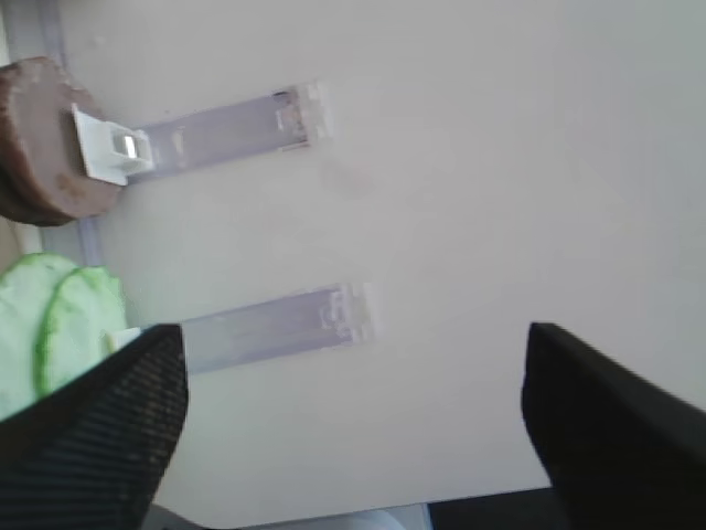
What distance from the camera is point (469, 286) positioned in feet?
1.035

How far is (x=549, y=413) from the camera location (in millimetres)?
108

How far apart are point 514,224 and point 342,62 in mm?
143

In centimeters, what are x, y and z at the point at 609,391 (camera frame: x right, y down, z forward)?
(4.1, 2.3, 8.8)

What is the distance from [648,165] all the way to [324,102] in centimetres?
18.9

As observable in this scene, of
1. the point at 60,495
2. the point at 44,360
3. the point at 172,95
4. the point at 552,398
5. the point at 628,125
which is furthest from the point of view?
the point at 172,95

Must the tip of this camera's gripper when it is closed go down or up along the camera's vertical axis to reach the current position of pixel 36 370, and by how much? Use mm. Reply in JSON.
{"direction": "down", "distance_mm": 29}

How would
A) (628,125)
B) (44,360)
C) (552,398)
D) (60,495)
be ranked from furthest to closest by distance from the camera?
1. (628,125)
2. (44,360)
3. (552,398)
4. (60,495)

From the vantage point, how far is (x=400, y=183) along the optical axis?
32.3cm

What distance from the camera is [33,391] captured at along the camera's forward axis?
23.5 centimetres

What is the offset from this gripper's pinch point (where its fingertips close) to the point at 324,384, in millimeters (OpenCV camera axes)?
(-19, 58, 204)

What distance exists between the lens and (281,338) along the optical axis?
1.087 ft

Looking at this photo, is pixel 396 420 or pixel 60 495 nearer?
pixel 60 495

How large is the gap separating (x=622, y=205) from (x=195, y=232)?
0.834ft

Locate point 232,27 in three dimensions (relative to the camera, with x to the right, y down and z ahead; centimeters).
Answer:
(-7.8, -13.9, 34.1)

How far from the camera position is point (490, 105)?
0.317 meters

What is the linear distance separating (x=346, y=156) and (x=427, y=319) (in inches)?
4.33

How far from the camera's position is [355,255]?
32.6cm

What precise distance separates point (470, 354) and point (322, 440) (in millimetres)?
103

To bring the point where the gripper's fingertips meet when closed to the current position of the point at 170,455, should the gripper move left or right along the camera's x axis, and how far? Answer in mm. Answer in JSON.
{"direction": "left", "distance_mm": 38}

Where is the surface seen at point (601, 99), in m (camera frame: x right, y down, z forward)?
(0.139, -0.084, 0.308)

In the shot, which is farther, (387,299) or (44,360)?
(387,299)

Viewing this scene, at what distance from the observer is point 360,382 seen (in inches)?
12.75

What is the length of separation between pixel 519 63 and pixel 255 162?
168 millimetres

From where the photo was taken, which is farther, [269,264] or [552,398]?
[269,264]

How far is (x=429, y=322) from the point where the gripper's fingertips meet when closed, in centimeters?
20.2

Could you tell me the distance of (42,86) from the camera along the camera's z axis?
28.5cm
